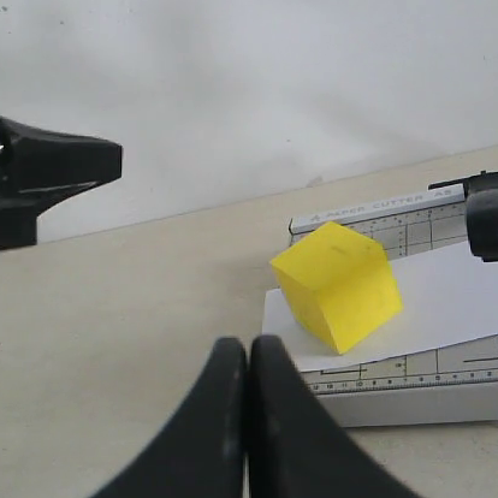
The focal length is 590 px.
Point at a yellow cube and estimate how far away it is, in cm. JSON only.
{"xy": [337, 284], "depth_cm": 39.2}
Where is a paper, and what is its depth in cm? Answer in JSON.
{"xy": [481, 286], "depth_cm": 41.7}
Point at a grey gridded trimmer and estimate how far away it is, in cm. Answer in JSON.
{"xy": [408, 391], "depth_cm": 36.9}
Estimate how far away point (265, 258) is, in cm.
63.7
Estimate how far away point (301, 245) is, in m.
0.44
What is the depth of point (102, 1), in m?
0.66
